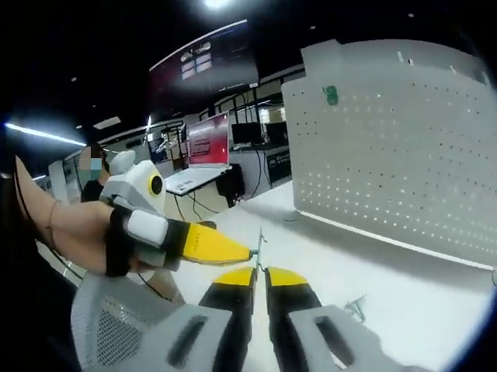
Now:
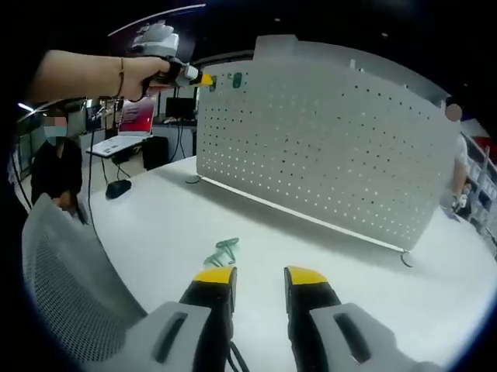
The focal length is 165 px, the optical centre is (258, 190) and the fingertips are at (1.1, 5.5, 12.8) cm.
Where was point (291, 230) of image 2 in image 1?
[404, 267]
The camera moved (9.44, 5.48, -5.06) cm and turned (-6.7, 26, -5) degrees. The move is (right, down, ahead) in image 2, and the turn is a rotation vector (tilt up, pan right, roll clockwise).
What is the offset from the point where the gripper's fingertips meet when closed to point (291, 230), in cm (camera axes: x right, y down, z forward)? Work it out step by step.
In image 1: (404, 267)
Lens distortion: too large to triangulate
Depth by eye ≈ 35.9 cm
Right of the camera ≈ 7.5 cm
Down from the camera ≈ 9.2 cm
From the fingertips = (right, down, depth) − fingertips = (7.5, 9.2, 35.9) − (1.1, 5.5, 12.8) = (6.4, 3.7, 23.1) cm
Is that point where the fingertips would close? no
